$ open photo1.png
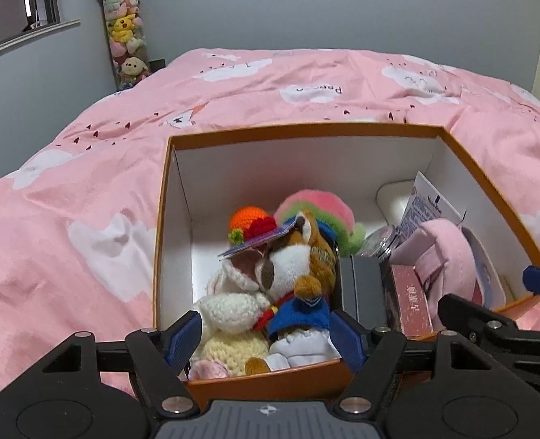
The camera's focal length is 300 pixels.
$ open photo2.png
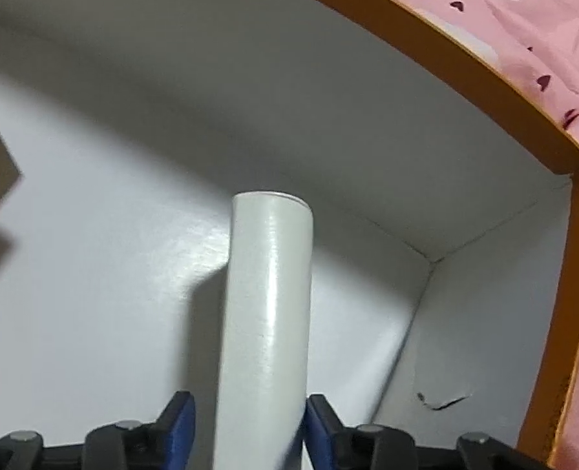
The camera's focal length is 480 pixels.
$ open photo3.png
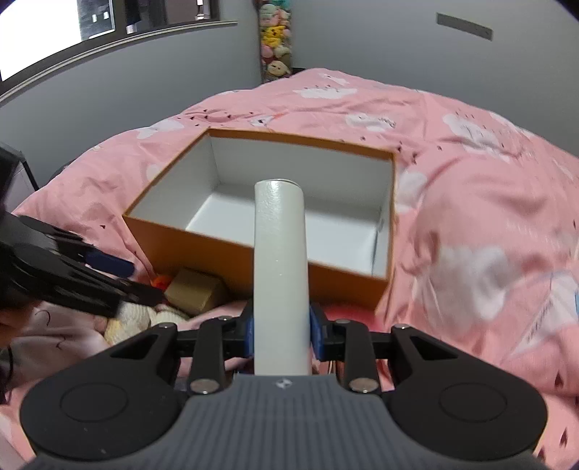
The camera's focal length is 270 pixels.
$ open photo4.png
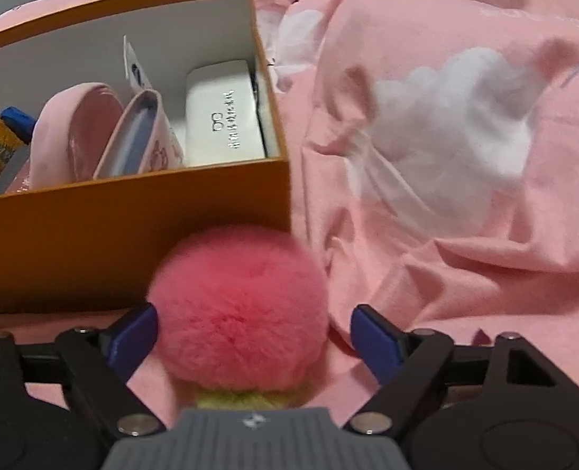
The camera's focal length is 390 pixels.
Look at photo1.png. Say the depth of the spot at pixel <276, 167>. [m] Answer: approximately 0.308 m
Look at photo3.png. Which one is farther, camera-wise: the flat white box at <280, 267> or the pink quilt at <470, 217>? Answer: the pink quilt
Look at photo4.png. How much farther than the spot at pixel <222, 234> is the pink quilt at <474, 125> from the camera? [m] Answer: approximately 0.032 m
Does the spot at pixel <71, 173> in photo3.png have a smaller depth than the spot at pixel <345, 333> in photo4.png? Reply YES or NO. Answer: NO
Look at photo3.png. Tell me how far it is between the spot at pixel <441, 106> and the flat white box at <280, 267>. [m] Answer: approximately 0.902 m
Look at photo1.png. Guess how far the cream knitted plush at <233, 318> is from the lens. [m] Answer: approximately 0.180 m
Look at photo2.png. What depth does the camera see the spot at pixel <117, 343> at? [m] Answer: approximately 0.186 m
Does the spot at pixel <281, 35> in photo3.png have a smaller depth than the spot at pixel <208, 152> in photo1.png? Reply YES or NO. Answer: NO
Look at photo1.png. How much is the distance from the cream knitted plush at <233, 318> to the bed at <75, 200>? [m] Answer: approximately 0.275 m
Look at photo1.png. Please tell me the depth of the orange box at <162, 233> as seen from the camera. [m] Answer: approximately 0.190 m
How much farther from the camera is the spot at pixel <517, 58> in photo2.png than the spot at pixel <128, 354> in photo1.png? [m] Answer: 0.203 m
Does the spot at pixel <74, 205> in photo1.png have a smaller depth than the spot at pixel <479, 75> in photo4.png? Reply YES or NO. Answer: NO
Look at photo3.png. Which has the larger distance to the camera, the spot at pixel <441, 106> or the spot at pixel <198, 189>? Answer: the spot at pixel <441, 106>
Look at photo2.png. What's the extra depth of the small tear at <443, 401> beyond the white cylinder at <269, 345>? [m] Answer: approximately 0.046 m
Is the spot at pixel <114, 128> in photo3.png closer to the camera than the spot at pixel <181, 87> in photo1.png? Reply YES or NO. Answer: NO
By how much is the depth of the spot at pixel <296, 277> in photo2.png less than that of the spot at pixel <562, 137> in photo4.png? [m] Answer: 0.023 m
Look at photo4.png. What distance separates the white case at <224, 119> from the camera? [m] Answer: approximately 0.289 m
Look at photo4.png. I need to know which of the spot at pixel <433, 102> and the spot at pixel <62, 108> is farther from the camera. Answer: the spot at pixel <433, 102>
